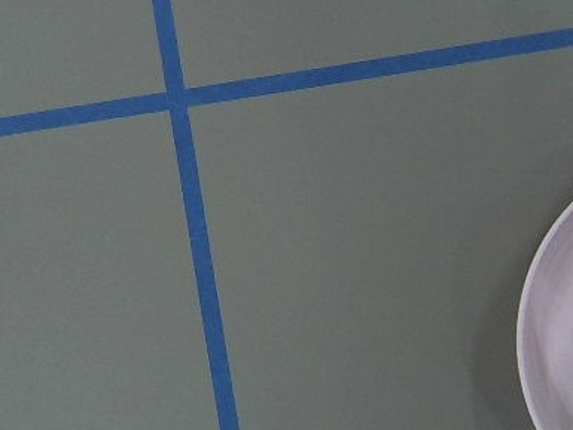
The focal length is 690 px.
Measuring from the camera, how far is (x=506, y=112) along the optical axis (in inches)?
14.55

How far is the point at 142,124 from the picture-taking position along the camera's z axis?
374mm

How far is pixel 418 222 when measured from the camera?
0.369 metres

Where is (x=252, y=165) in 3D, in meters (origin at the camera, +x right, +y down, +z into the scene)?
(-0.018, -0.026, 0.372)

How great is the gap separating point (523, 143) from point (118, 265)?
227mm

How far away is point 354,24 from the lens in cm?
37.2

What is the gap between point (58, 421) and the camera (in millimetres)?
371

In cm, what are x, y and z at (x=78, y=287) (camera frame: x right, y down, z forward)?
(-11.0, 3.8, 37.2)

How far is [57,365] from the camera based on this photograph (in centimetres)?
37.2

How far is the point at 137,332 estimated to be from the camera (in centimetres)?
37.1

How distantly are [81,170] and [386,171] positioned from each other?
0.535 feet

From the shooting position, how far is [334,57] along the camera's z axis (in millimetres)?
372

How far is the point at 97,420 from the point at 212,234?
0.374ft

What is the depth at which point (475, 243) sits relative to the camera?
36.8cm

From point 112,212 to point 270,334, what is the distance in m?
0.106

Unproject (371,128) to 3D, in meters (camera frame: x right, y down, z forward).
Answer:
(0.046, -0.047, 0.371)

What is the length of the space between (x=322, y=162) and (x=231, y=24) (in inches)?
3.54

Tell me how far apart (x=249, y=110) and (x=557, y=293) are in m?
0.191
